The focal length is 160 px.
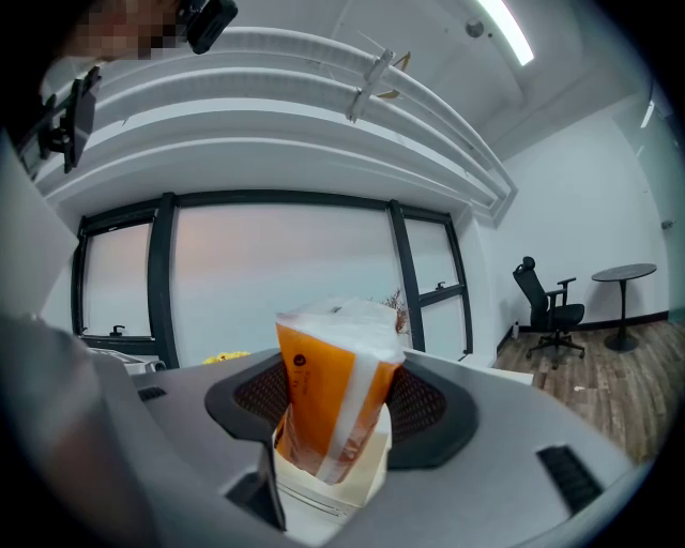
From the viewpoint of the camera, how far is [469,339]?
150.3 cm

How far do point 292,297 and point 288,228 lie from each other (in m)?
0.446

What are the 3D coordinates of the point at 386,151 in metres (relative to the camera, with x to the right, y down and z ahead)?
(0.332, -0.905, 1.024)

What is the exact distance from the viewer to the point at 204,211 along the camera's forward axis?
2.667 ft

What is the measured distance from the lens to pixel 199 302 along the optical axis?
0.729 m

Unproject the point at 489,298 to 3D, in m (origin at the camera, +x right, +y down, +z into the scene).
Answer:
(1.531, 0.272, 1.327)

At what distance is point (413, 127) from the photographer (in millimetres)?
782

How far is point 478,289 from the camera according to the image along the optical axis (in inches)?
56.19

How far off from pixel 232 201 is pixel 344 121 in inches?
34.14

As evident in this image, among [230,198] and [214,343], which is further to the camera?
[230,198]

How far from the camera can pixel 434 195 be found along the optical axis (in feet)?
4.173

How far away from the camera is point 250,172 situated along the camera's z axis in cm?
79.5

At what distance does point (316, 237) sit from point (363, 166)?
56.2 cm

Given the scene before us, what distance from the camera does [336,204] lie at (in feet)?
3.857

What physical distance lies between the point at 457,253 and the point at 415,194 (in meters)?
0.886

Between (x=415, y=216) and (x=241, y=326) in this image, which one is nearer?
(x=241, y=326)

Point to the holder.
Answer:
(321, 486)

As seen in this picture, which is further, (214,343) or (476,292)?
(476,292)

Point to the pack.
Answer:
[332, 397]
